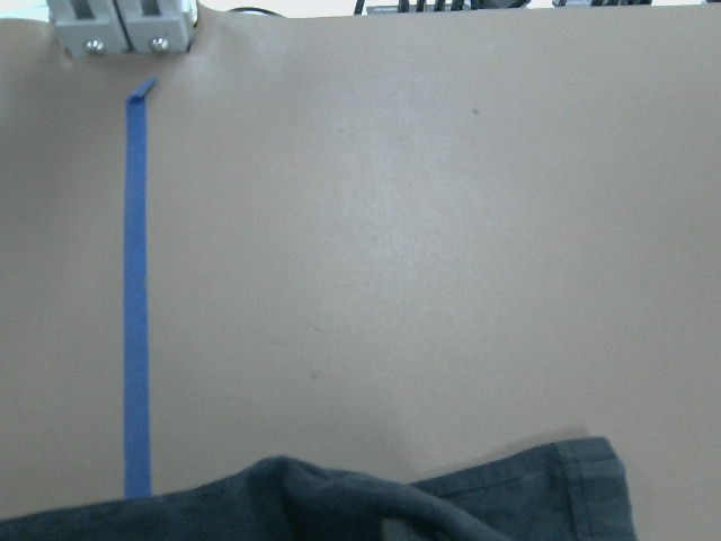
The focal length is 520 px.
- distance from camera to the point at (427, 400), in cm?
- About 23.0 centimeters
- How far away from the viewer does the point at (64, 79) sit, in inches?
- About 10.8 inches
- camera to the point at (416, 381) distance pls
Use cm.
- About 23.3 centimeters
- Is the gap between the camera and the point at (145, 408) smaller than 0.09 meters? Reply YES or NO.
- NO
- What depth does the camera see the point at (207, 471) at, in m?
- About 0.210 meters
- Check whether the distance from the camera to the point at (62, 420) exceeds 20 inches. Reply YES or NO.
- NO
